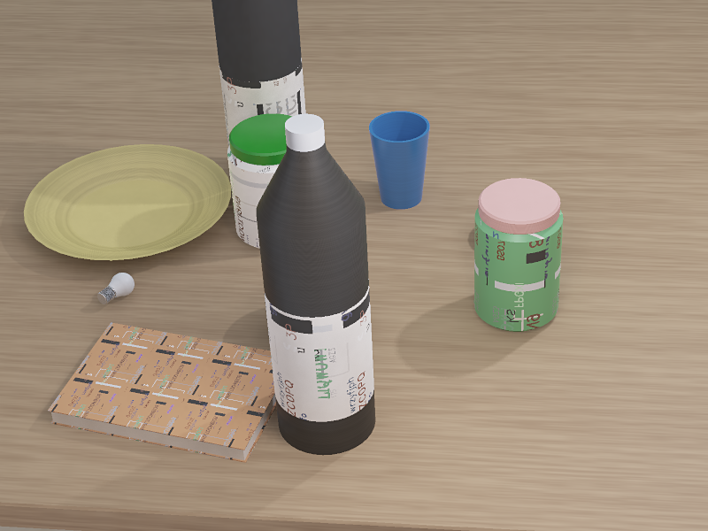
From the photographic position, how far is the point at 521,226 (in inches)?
49.82

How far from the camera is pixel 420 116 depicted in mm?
1498

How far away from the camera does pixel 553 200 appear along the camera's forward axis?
1289 millimetres

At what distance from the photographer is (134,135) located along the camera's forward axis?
65.76 inches

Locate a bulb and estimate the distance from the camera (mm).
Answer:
[117, 288], 1399 mm

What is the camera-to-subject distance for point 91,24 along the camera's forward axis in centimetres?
191.4

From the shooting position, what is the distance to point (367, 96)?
1722 mm

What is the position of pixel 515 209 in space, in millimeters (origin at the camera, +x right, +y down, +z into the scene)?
(149, -52, 1280)

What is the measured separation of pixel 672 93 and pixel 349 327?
723 mm

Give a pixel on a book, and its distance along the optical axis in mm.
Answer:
[171,392], 1271 mm

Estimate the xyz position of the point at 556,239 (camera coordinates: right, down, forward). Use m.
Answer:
(0.188, -0.024, 1.289)

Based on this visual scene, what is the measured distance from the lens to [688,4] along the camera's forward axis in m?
1.881

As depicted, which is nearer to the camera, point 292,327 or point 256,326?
point 292,327

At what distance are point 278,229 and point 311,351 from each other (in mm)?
120

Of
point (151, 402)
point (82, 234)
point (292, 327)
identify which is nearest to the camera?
point (292, 327)

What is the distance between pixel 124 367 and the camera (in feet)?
4.270

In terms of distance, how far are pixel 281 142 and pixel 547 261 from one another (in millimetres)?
304

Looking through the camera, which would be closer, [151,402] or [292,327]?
[292,327]

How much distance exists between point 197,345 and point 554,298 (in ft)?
1.129
